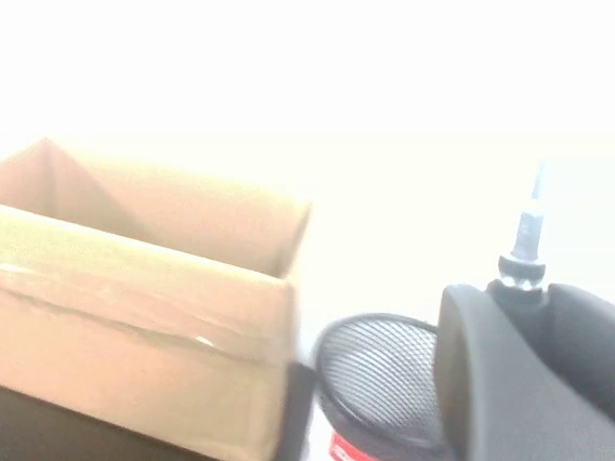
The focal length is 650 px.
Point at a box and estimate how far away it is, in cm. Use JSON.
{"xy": [128, 299], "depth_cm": 36.1}
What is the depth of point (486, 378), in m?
0.080
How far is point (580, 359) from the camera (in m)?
0.103
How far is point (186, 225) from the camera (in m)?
0.463
